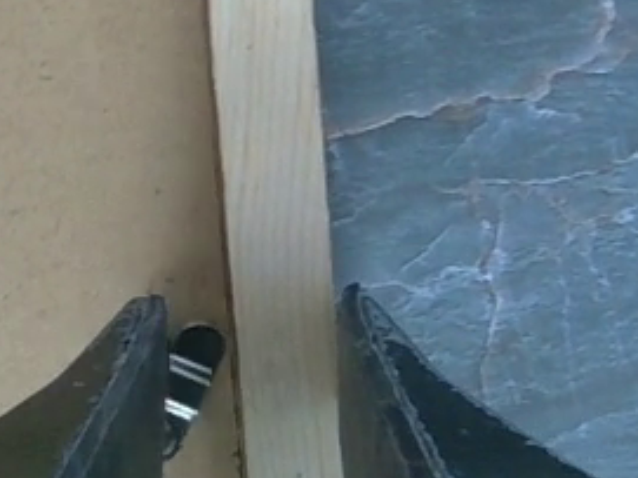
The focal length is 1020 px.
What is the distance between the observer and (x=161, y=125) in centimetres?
15.6

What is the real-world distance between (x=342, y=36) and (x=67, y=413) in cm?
8.8

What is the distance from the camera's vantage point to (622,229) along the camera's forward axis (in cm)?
17.7

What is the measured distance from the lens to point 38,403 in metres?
0.100

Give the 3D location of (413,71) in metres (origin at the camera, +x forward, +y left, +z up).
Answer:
(0.167, -0.015, 0.027)

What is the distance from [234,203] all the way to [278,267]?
12mm

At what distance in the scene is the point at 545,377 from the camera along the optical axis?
177mm

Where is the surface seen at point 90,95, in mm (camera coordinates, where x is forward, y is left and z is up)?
(153, 35, 22)

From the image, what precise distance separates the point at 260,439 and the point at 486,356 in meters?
0.042

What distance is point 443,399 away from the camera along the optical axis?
0.103m

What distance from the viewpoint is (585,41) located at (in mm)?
172

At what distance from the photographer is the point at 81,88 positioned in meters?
0.153

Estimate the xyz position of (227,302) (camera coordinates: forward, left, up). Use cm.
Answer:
(15.9, 1.5, -1.0)

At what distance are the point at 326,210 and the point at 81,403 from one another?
6.6 cm

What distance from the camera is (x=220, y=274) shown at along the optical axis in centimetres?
15.9

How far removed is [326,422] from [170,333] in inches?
1.10

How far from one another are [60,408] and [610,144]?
111mm

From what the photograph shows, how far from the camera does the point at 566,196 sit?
174 millimetres
